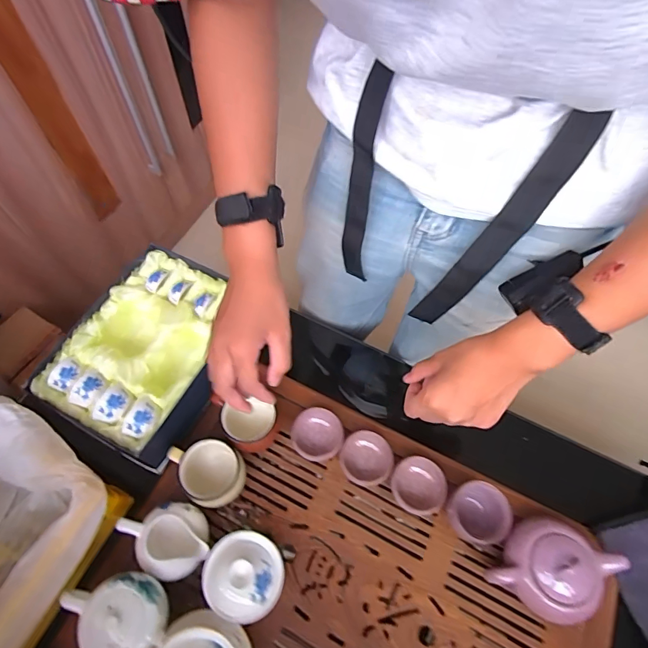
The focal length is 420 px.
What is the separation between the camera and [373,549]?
504 millimetres

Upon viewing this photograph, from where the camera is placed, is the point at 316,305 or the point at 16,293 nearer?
the point at 316,305

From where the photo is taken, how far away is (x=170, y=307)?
572 millimetres

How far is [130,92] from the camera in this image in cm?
96.9

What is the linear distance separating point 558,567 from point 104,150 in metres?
1.170

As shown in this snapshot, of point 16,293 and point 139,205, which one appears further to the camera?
point 139,205

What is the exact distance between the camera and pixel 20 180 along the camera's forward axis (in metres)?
0.859

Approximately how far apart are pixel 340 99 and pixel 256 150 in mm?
99

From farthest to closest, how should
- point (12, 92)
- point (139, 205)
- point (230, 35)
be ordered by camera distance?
1. point (139, 205)
2. point (12, 92)
3. point (230, 35)

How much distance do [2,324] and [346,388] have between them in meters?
0.752

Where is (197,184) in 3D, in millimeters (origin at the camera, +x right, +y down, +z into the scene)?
(-402, -443, 1323)

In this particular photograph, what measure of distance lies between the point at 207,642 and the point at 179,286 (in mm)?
415

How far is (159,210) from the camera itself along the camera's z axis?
1219 mm

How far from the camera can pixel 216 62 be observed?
1.118 feet

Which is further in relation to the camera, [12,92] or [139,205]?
[139,205]

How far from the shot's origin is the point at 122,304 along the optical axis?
0.581 m

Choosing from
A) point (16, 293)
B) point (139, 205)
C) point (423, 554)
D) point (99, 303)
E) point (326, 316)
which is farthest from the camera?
point (139, 205)

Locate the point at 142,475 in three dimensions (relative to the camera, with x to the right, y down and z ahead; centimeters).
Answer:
(-29.7, 24.7, 68.0)

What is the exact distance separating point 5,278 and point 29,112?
0.357 meters

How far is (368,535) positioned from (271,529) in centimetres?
11.9

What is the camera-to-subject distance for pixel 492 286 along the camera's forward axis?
0.443 metres

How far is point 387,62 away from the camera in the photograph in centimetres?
25.7

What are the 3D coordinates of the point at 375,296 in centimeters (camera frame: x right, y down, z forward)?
(7.6, -4.1, 61.7)
